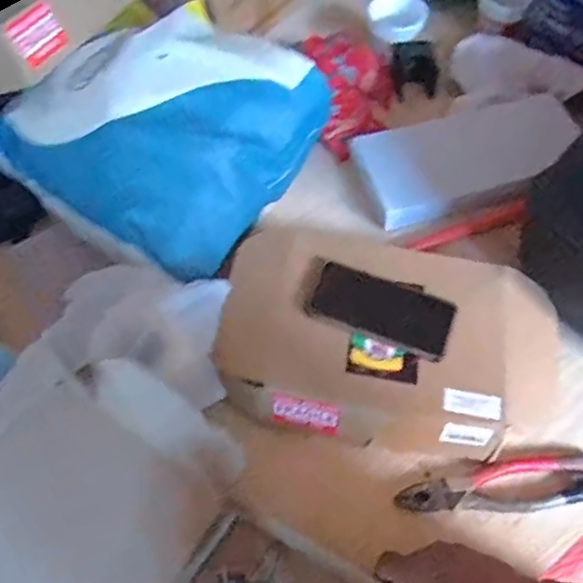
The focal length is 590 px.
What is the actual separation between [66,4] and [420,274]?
0.607 meters

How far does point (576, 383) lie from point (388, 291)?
0.249m

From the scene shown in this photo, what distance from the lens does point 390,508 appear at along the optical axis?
2.125 ft

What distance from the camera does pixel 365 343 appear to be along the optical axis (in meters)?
0.663

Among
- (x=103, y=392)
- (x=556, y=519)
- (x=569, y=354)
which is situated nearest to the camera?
(x=103, y=392)

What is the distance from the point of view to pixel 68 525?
57.2cm

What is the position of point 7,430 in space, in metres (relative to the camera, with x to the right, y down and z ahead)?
(-0.265, 0.130, 0.545)

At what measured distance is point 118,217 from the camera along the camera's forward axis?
2.253 feet

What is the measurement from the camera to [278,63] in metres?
0.756

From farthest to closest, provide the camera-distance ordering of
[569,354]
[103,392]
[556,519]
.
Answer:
[569,354] → [556,519] → [103,392]

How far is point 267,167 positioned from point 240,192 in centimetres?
5.3

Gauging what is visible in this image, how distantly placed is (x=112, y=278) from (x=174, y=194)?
0.401 feet

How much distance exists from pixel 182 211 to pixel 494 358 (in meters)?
0.396

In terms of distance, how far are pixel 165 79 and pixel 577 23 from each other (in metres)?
0.619

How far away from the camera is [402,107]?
3.359 feet

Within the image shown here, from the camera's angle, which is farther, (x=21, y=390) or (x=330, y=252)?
(x=330, y=252)

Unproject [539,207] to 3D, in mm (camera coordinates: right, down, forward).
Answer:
(277, -94, 667)

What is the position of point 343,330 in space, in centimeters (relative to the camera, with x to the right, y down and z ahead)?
(5.9, 4.4, 66.8)

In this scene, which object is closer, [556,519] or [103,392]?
[103,392]

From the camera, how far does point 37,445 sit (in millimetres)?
561

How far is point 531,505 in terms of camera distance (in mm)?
638

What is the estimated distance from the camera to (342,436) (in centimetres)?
65.8

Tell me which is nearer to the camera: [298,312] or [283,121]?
[298,312]
